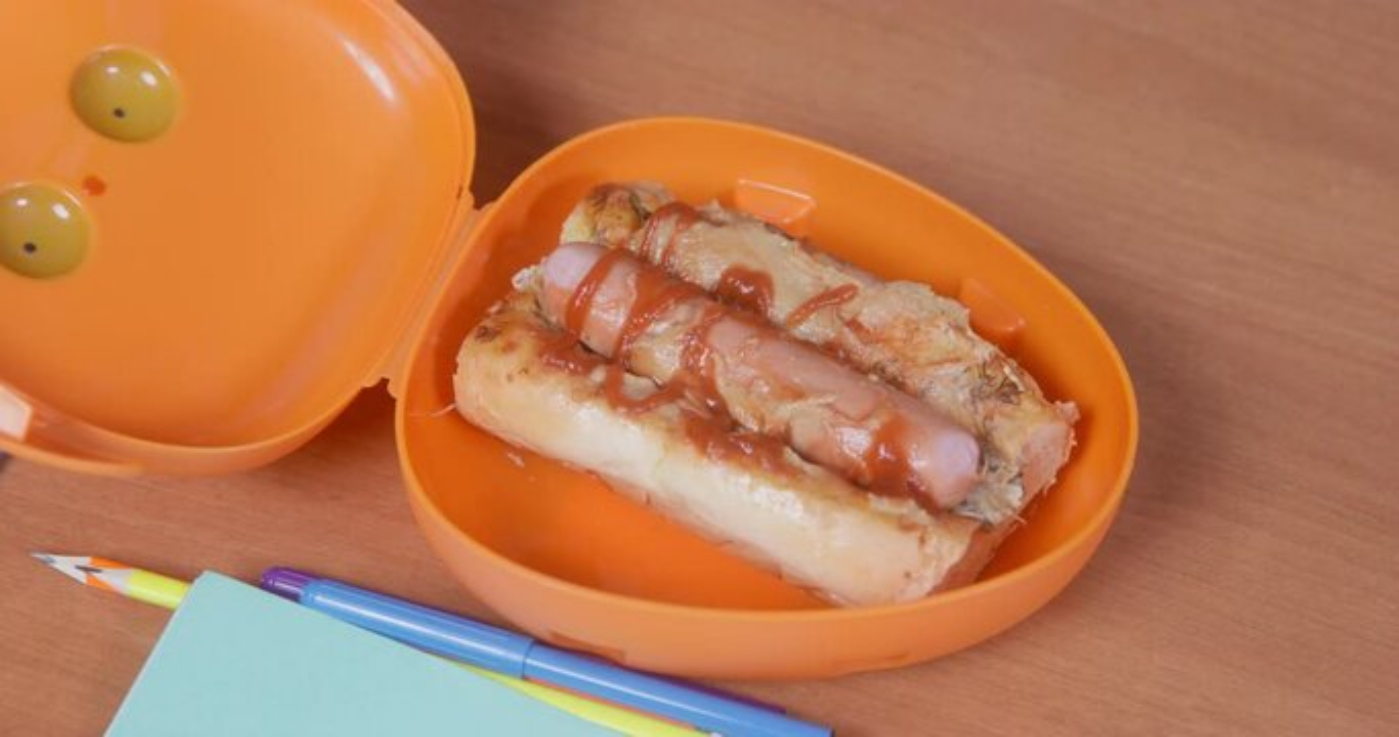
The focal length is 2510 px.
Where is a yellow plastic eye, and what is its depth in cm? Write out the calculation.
Location: (123, 95)
Opposite edges: (74, 78), (175, 111)
Apparent size = √((175 - 74)² + (111 - 78)²) = 106 px
Real size ≈ 2.7 cm
Distance from the camera = focal length × real size / apparent size = 2510 × 2.7 / 106 = 63.9 cm
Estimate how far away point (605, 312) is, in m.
0.615
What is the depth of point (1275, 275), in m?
0.684
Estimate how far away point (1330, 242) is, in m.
0.692
